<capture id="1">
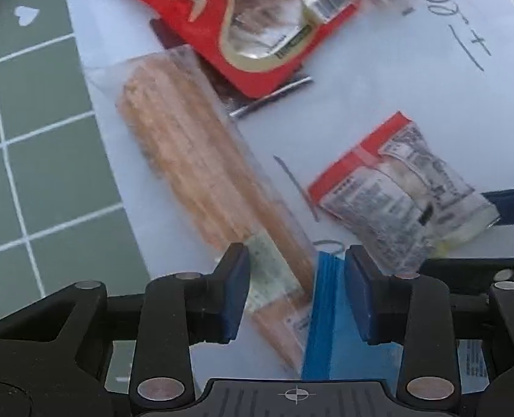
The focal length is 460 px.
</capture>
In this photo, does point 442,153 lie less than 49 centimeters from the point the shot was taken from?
Yes.

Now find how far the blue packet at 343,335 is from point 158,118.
10.9 centimeters.

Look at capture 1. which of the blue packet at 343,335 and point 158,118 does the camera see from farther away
Point 158,118.

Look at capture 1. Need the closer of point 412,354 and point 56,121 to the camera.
Point 412,354.

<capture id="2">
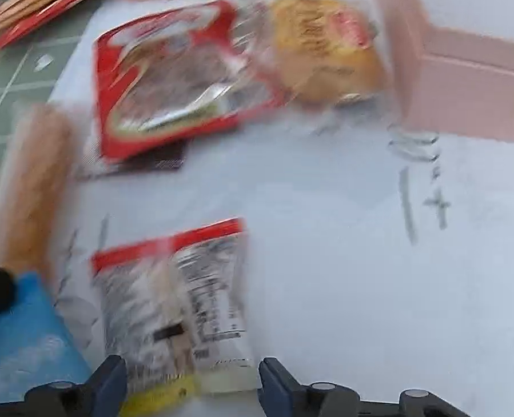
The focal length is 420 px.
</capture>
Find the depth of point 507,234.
18.4 centimeters.

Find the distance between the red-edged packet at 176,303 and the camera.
18.0 centimeters.

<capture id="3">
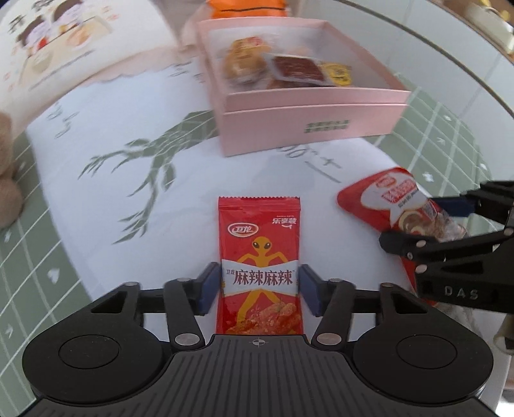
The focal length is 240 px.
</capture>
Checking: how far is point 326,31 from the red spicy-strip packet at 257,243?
33.9 centimeters.

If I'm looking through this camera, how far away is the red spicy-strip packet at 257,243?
15.5 centimeters.

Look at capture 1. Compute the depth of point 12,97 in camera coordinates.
20.1 centimeters.

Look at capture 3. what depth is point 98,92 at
25.9 centimeters.

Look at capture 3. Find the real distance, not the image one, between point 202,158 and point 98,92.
22.3 centimeters.

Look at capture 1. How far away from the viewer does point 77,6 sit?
21.8 centimeters.

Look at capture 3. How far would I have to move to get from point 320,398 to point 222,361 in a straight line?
2.7 centimeters.

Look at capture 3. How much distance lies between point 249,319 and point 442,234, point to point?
15.7 centimeters.

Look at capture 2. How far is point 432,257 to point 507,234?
4.5 centimeters.

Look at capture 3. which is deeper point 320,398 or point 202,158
Point 202,158.

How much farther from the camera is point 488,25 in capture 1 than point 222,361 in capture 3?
20.9 centimeters.

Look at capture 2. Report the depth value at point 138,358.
17.2 centimeters.

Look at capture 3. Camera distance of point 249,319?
13.2 centimeters.

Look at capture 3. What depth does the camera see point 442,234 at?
14.5 centimeters.

